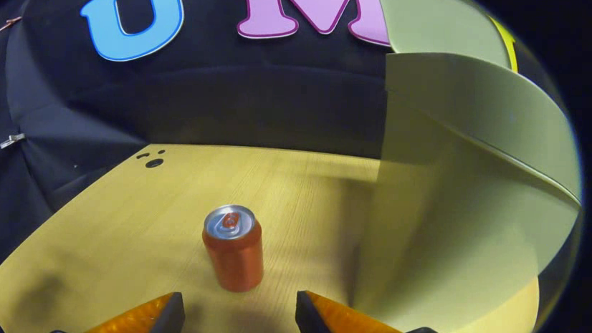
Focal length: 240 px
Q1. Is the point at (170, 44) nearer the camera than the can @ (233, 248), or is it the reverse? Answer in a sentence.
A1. Of the point at (170, 44) and the can @ (233, 248), the one in front from the camera's view is the can @ (233, 248).

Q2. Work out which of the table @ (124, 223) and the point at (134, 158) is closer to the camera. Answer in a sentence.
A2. Looking at the table @ (124, 223) and the point at (134, 158), what sits nearer the lens is the table @ (124, 223).

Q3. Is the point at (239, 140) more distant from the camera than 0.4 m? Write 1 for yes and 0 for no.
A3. 1

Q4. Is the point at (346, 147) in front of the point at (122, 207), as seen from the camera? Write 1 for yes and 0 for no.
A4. 0

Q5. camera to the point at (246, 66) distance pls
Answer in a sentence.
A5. From the look of it, the point at (246, 66) is 0.435 m from the camera.

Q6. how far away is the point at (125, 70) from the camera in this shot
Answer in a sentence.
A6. From the viewpoint of this photo, the point at (125, 70) is 0.424 m away.

